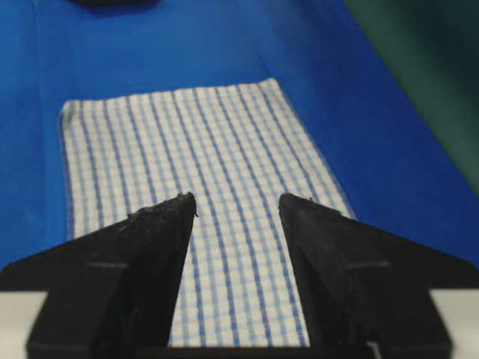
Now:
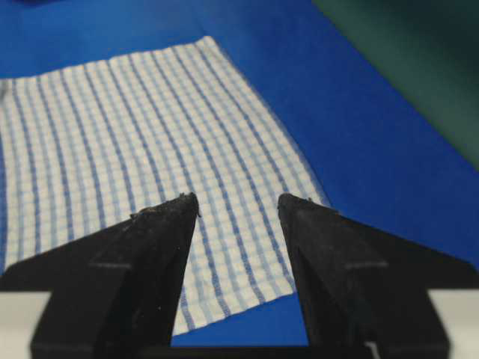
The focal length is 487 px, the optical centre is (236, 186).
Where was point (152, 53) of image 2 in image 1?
[216, 89]
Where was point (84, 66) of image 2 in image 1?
[150, 95]
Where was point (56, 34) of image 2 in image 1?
[122, 54]
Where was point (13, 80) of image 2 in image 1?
[81, 102]
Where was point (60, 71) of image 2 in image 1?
[127, 98]
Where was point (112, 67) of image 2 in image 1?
[177, 99]
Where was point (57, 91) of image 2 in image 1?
[123, 120]
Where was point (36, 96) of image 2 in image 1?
[103, 124]
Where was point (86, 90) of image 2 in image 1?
[151, 123]
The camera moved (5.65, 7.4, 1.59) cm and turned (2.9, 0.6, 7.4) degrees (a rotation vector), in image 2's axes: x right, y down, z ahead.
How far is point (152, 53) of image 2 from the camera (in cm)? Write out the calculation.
In image 1: (216, 89)
Lens distortion: small
With the camera's turn undone = (216, 89) rotated by (-2.9, -0.6, -7.4) degrees = (200, 118)
Parallax in y = 118 - 53 = 65 px
Pixels from centre = 118 - 186 = -68 px
Depth = (focal length * move down - pixels from centre * move ahead) / parallax = (487 * 7.4 - (-68) * 1.59) / 65 = (3603.8 - (-108.12)) / 65 = 3711.92 / 65 = 57.1 cm
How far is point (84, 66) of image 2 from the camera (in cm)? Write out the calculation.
In image 1: (150, 95)
Lens distortion: small
With the camera's turn undone = (150, 95) rotated by (-2.9, -0.6, -7.4) degrees = (136, 132)
Parallax in y = 132 - 66 = 66 px
Pixels from centre = 132 - 186 = -54 px
Depth = (focal length * move down - pixels from centre * move ahead) / parallax = (487 * 7.4 - (-54) * 1.59) / 66 = (3603.8 - (-85.86)) / 66 = 3689.66 / 66 = 55.9 cm
